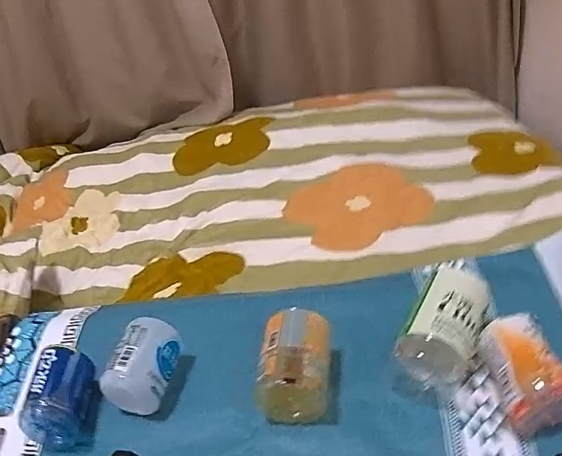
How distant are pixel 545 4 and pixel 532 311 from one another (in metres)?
1.061

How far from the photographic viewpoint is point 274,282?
2.555ft

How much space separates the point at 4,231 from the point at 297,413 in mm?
1218

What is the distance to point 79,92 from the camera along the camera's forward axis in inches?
56.68

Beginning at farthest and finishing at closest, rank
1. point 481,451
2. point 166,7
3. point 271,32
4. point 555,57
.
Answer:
point 271,32 → point 166,7 → point 555,57 → point 481,451

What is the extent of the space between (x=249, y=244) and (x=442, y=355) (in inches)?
22.75

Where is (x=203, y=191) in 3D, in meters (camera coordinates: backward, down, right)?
(-1.053, -0.088, -0.177)

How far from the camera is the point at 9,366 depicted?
19.25 inches

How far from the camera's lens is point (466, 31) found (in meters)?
1.326

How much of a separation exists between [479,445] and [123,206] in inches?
39.30

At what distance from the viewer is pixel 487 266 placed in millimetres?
467

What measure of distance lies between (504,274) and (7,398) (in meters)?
0.581

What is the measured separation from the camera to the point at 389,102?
1245 millimetres

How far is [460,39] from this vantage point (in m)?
1.346

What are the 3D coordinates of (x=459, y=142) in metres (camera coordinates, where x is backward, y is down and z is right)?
(-1.033, -0.217, 0.412)

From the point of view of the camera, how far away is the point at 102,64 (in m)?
1.341

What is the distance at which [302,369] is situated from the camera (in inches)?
13.28

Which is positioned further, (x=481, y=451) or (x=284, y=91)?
(x=284, y=91)

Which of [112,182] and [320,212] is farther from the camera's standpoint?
[112,182]

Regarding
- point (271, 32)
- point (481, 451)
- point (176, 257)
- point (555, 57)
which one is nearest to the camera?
point (481, 451)

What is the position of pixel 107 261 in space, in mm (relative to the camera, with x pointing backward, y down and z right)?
(-953, 59, -375)

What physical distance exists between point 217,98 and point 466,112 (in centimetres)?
71.1

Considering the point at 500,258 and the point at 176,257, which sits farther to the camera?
the point at 176,257
